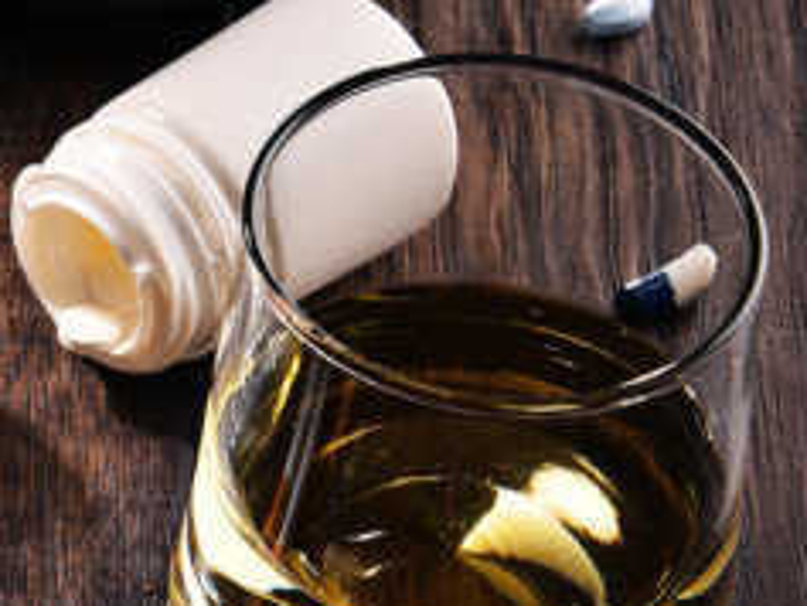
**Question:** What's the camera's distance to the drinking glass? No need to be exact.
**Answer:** about 22 in

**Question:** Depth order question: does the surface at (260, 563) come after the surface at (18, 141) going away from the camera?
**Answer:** no

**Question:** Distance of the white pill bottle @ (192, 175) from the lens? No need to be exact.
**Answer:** about 24 in

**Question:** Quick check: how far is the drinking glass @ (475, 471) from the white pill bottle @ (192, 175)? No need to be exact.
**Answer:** about 3 in

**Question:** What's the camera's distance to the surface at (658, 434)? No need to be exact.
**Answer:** about 21 in

